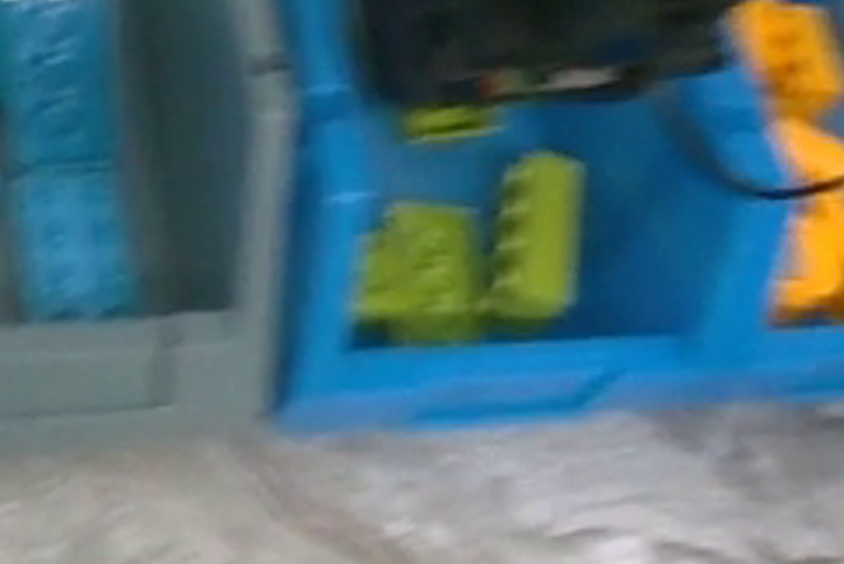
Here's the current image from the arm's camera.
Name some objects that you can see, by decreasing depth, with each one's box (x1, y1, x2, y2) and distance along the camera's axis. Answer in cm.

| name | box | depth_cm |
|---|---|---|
| green toy brick | [382, 203, 480, 343] | 50.4 |
| green toy brick | [487, 151, 585, 326] | 50.4 |
| green toy brick | [350, 228, 403, 329] | 48.4 |
| blue toy brick | [11, 168, 137, 322] | 44.4 |

